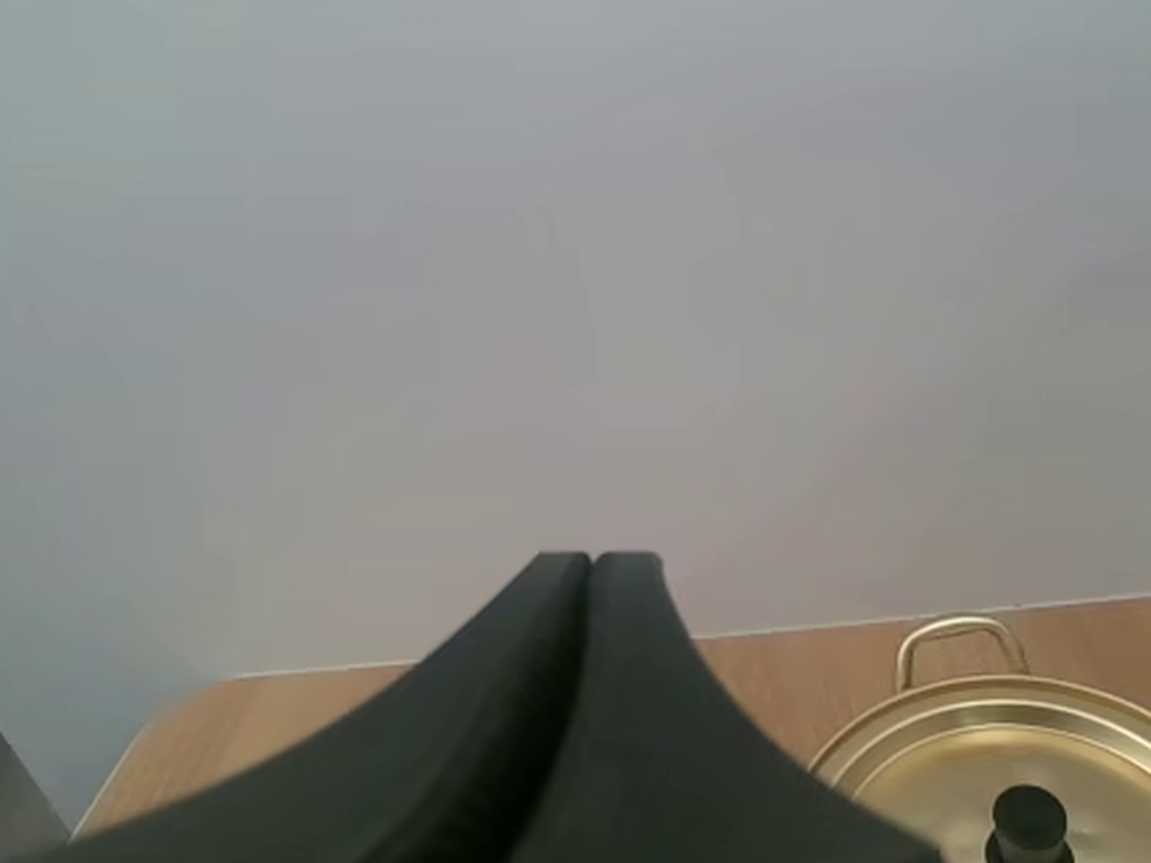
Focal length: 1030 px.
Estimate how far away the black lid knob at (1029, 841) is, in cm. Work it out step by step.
Real size: about 2.4 cm
Endpoints: (988, 841), (1065, 841)
Size in the image = 1065 - 988 = 77 px
Distance = focal length * real size / size in the image = 1030 * 2.4 / 77 = 32.1 cm
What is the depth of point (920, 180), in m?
0.434
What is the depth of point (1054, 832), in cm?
32.0
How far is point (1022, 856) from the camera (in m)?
0.320
